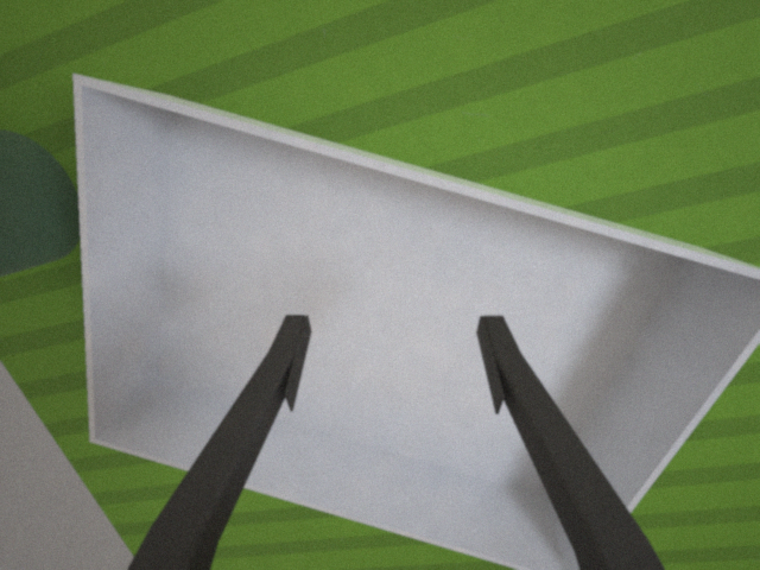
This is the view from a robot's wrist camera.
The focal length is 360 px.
> How far does the TCP still need to travel forward to reach the level of the bin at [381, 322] (millimetres)? Leave out the unit.
74
> In the approach direction, what's the distance between the fingertips and the spot at [225, 260] (millimetres)? Leave out the unit.
95
> State whether the spot at [176, 103] appears left or right of the gripper.
left
> Where's the spot at [225, 260] relative to the claw, left or right?
left
> Along the gripper's pointing direction, would the spot at [176, 103] lie beyond a 90 millimeters advance? Return a boolean.
False
> How far must I push the gripper forward so the fingertips line up with the spot at [176, 458] (millimetres)? Leave out the unit.
5
> how far left-right is the bin relative to the hand
Use millimetres.
left by 6
